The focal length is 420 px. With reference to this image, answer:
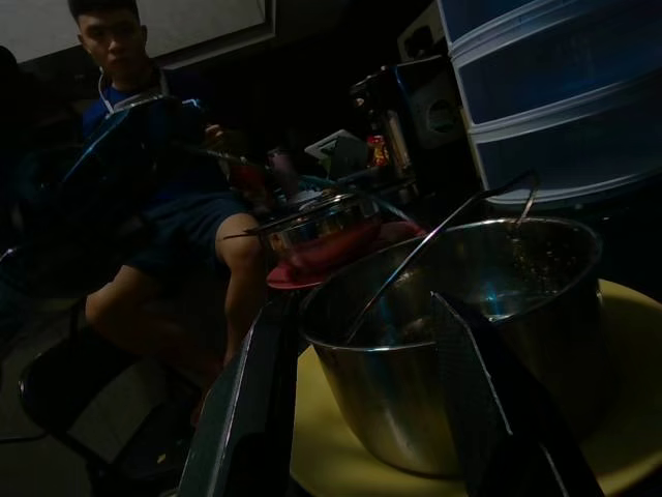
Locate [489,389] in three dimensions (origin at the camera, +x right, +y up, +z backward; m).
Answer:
(0.027, -0.027, -0.073)

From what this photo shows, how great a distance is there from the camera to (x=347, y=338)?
0.790 feet

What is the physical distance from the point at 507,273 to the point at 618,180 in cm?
31.1

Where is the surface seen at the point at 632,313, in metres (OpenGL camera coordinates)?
(0.159, -0.041, -0.221)

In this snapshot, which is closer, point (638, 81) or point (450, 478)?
point (450, 478)

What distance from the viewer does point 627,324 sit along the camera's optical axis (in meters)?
0.217

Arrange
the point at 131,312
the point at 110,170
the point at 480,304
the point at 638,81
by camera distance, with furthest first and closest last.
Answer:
1. the point at 131,312
2. the point at 638,81
3. the point at 480,304
4. the point at 110,170

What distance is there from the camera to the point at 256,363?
0.250ft

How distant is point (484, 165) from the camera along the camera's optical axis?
57.8 cm

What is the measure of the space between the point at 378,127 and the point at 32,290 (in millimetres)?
735

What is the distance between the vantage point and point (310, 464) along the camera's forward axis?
19.9 centimetres

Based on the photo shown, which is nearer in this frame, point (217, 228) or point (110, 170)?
point (110, 170)

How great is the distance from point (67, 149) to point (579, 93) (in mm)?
488

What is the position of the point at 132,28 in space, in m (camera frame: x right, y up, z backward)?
(-0.499, 0.519, -1.052)

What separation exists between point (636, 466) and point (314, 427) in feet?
0.463

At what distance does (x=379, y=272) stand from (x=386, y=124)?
623 mm

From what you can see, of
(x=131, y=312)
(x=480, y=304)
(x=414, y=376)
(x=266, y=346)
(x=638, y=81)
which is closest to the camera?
(x=266, y=346)

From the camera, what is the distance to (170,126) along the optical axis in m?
0.205

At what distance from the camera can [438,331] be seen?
10.8 centimetres

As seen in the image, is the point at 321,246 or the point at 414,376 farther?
the point at 321,246

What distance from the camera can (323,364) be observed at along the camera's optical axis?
20.1 centimetres

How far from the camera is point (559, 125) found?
18.60 inches

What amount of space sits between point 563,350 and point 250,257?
36.20 inches
